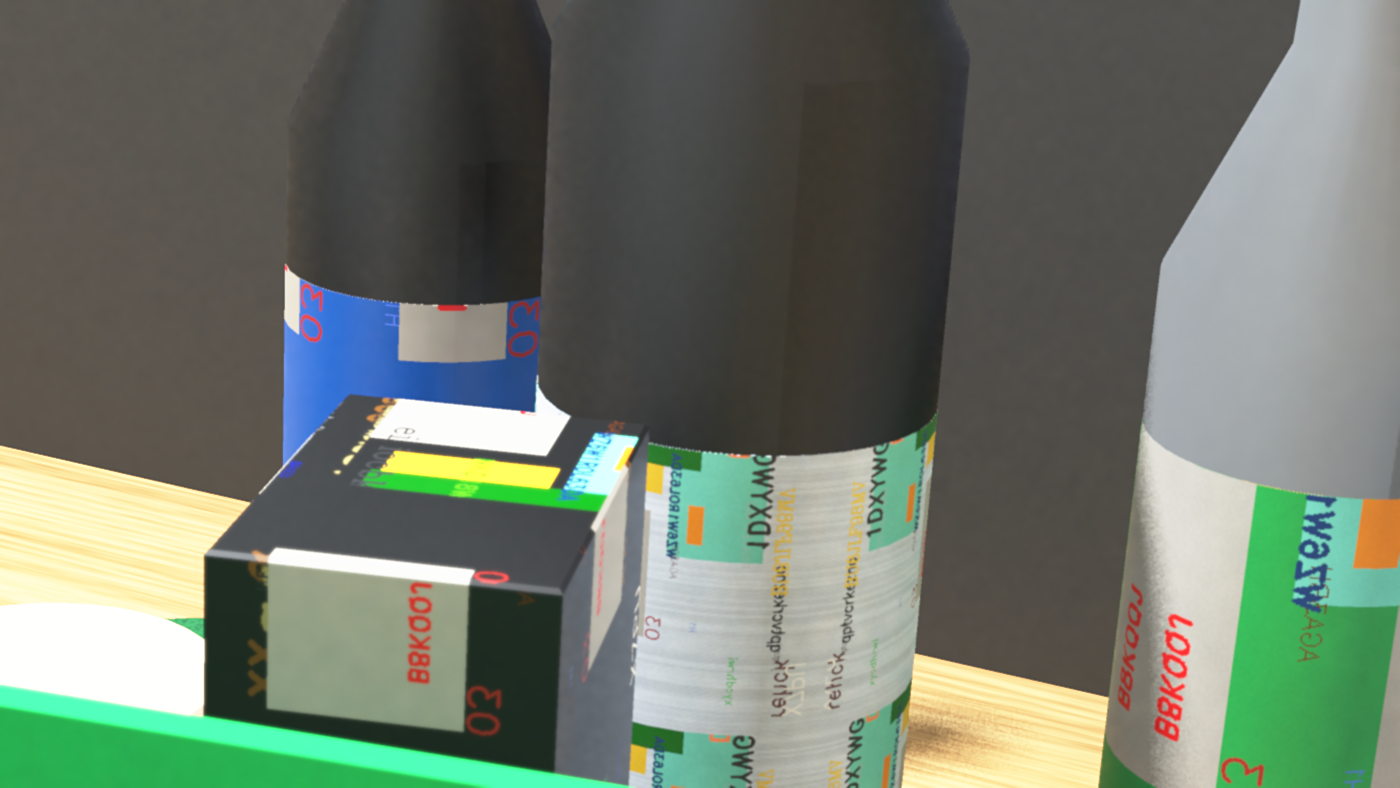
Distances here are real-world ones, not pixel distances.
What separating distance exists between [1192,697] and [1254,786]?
23mm

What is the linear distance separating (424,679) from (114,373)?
532 mm

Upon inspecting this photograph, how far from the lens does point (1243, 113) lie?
73.6 cm

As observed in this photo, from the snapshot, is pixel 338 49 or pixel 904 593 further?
pixel 338 49

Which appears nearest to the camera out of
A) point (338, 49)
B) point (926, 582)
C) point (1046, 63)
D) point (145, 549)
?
point (338, 49)

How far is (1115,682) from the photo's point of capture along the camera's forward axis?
0.59 metres

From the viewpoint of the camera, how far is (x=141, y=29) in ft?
2.89

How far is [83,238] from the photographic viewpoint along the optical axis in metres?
0.91

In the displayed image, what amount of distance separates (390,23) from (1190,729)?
9.92 inches

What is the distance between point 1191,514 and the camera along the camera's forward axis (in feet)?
1.82

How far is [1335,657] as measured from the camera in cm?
55.0

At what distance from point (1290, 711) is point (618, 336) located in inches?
6.54

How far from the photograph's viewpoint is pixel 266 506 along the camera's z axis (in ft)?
1.44

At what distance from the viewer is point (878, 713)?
56.2cm

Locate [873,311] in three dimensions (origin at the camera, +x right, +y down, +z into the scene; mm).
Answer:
(35, -17, 525)

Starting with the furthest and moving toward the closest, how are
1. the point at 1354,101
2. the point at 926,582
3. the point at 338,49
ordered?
the point at 926,582 > the point at 338,49 > the point at 1354,101

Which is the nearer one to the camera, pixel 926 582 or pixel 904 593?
pixel 904 593

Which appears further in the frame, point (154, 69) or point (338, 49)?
point (154, 69)

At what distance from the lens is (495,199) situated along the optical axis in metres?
0.63

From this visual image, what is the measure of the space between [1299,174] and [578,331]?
0.15m

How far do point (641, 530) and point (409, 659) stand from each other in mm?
87

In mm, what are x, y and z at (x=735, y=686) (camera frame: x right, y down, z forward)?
(7, 61, 542)

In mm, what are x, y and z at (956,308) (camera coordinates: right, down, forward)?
(78, -26, 787)
